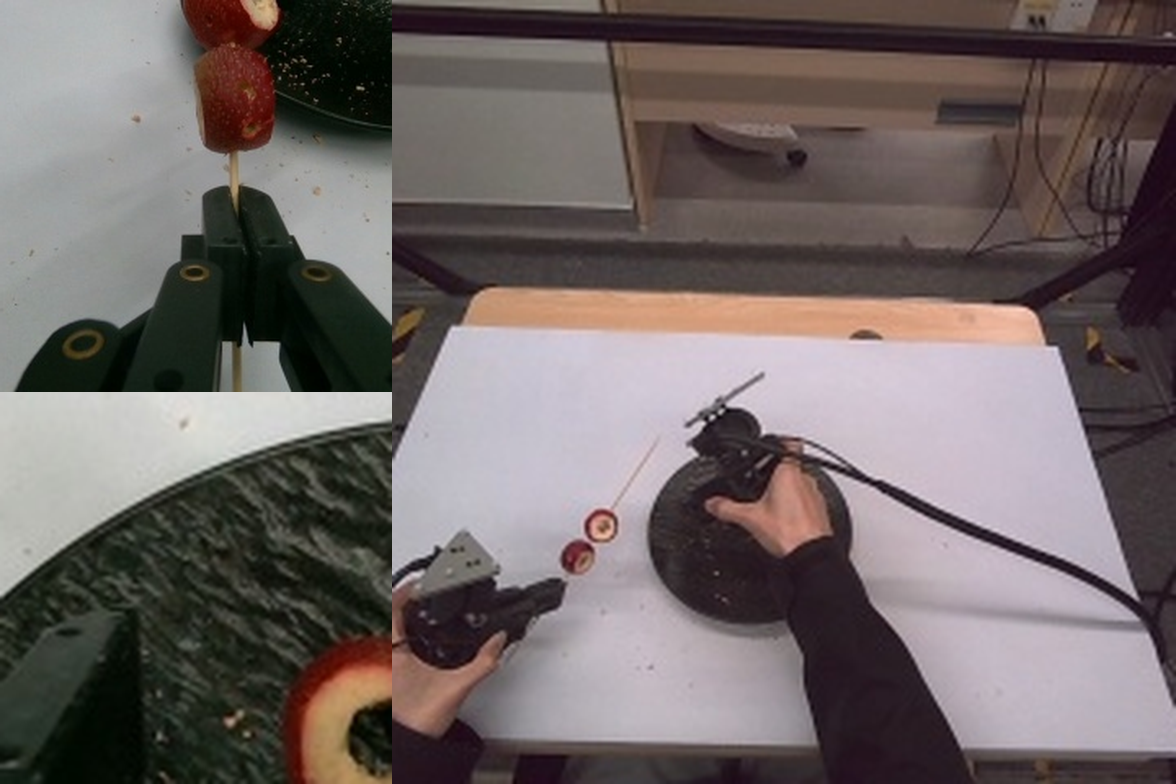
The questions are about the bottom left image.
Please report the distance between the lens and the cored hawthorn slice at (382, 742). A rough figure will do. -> 0.11 metres
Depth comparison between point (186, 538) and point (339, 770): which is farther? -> Point (186, 538)
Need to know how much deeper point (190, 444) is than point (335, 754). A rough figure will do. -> 0.05 metres
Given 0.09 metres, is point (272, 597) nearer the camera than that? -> No
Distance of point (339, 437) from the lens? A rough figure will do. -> 0.13 metres
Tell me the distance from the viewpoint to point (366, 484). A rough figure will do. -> 0.13 metres
